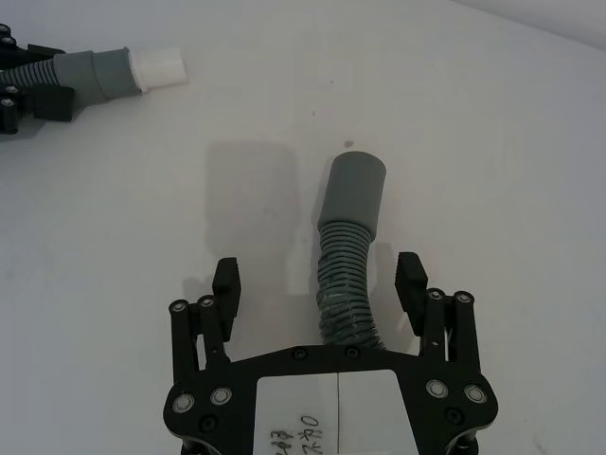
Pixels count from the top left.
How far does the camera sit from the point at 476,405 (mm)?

101mm

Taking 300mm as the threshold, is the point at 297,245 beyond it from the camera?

no

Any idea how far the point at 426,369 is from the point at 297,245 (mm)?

81mm

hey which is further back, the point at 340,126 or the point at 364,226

the point at 340,126

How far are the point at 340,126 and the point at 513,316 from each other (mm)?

124mm

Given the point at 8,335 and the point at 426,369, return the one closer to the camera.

the point at 426,369

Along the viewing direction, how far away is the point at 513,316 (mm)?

165mm

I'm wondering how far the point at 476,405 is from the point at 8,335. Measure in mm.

176mm

